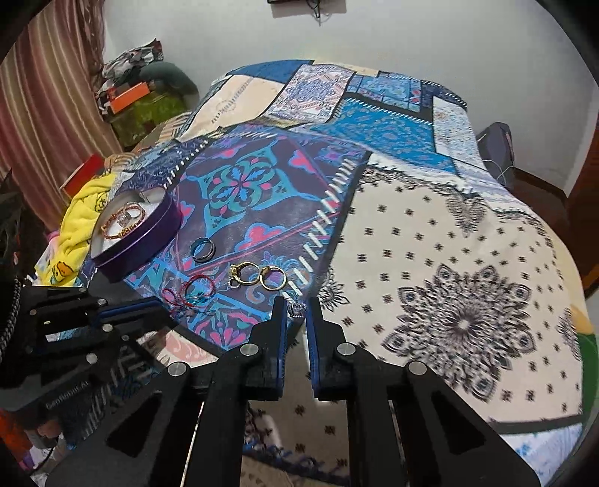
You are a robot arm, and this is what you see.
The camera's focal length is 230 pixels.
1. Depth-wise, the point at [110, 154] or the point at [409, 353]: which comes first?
The point at [409, 353]
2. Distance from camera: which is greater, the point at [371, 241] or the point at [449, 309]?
The point at [371, 241]
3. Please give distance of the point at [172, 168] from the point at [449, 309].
Around 326 millimetres
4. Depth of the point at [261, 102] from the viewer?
Around 502 millimetres
